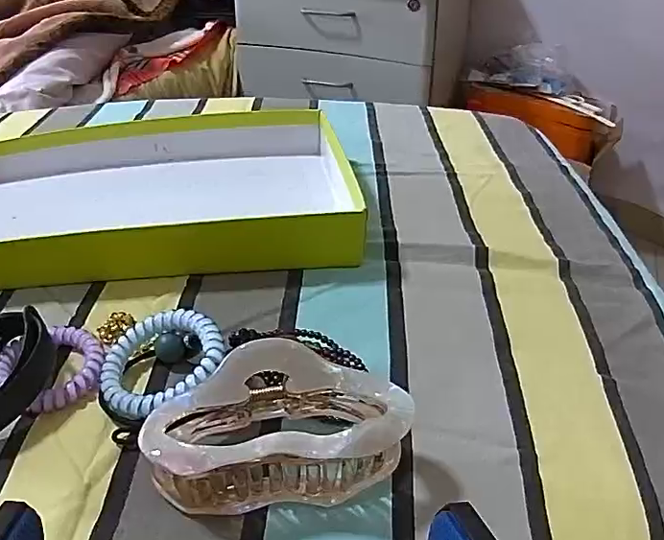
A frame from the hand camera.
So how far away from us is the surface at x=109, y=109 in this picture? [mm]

Approximately 524mm.

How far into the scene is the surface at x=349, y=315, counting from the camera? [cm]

The surface at x=349, y=315 sits about 28.5cm away.

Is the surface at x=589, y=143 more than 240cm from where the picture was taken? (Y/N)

N.

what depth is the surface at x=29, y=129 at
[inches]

Estimated at 19.4in.

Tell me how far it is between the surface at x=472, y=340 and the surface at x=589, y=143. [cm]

It comes to 108.7cm.

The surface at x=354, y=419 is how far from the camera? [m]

The camera is 0.193m from the surface at x=354, y=419.

